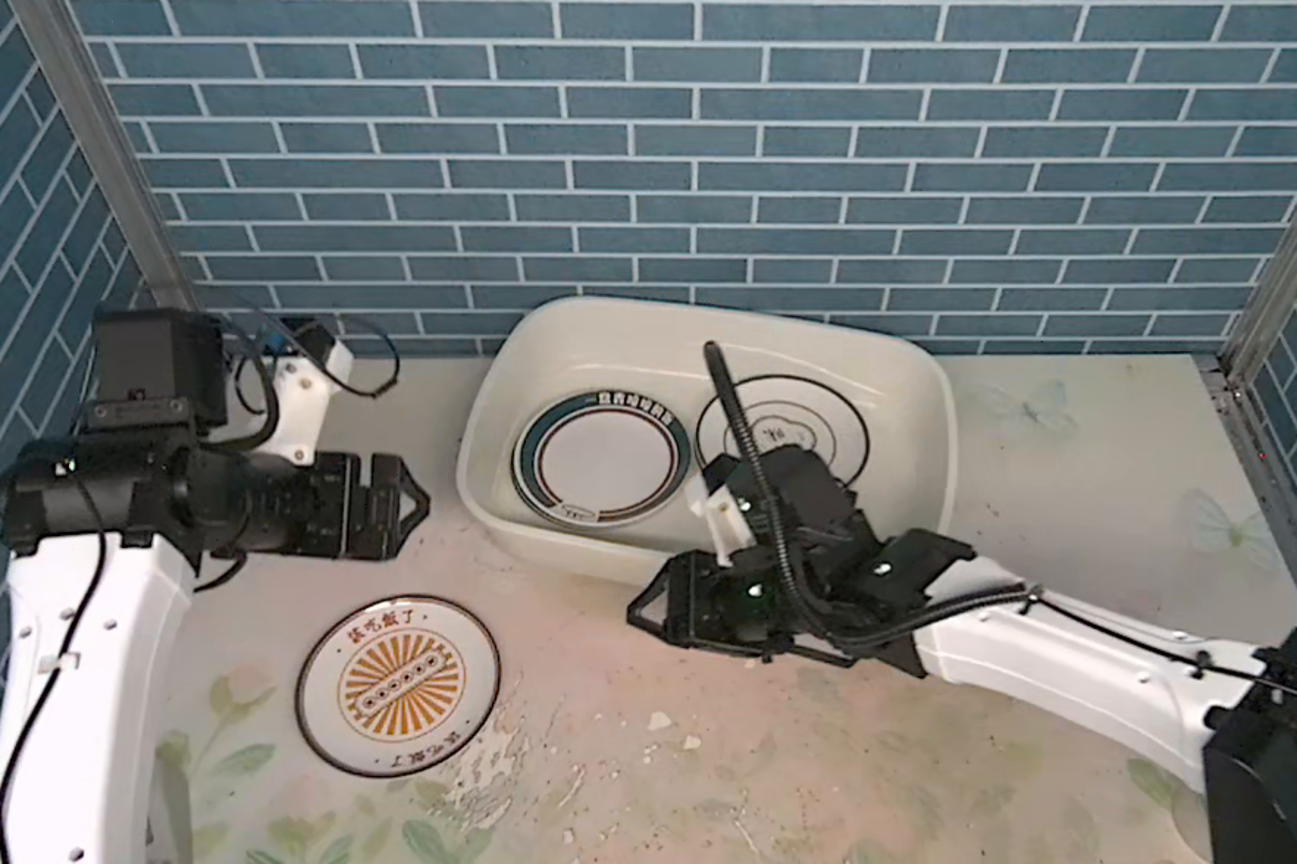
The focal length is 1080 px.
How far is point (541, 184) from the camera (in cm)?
109.0
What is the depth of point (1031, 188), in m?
1.09
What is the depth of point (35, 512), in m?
0.48
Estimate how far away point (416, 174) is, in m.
1.08
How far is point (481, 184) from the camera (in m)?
1.09
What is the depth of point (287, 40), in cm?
97.3
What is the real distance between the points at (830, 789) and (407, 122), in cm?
72.6
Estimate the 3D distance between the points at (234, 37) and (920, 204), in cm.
67.2
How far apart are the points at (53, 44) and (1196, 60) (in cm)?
102.0
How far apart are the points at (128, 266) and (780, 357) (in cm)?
68.3
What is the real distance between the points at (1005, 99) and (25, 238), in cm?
88.6
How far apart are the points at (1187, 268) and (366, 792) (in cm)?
98.8
